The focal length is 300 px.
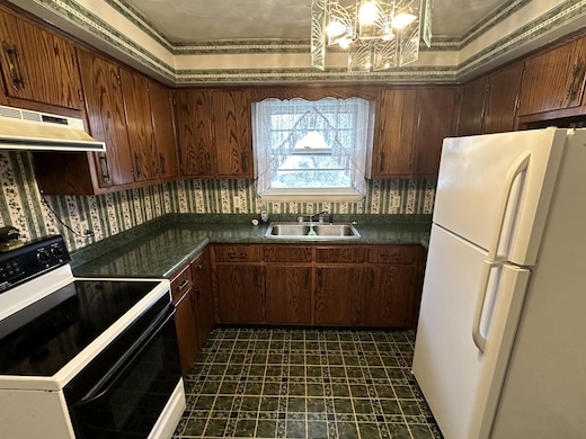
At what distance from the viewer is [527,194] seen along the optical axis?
109 cm

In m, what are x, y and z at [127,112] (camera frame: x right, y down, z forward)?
(-1.14, -0.74, 2.09)

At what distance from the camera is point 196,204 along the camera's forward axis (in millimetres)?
3127

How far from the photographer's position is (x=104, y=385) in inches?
41.3

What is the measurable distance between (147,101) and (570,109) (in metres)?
2.68

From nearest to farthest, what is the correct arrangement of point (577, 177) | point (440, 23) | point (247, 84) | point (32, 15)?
point (577, 177) < point (32, 15) < point (440, 23) < point (247, 84)

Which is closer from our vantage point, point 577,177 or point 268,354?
point 577,177

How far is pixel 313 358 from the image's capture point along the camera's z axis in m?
2.36

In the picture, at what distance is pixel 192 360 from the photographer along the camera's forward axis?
2176mm

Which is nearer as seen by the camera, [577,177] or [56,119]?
[577,177]

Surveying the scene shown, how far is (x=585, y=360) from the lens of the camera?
4.00 feet

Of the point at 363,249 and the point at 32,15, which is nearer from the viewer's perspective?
the point at 32,15

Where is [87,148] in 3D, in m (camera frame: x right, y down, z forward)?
(-0.98, -0.34, 1.43)

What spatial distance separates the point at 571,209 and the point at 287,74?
7.21 ft

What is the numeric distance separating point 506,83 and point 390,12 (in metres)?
1.30

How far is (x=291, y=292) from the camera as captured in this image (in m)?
2.64

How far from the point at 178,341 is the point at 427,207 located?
2.58m

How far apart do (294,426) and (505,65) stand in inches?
108

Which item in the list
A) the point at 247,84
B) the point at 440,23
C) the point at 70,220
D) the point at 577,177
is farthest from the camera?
the point at 247,84

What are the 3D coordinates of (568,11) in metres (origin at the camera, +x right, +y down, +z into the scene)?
(1.33, -0.99, 1.49)

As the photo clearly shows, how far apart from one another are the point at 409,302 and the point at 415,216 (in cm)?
90

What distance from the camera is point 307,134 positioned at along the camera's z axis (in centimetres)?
298

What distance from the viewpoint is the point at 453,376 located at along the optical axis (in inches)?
59.1
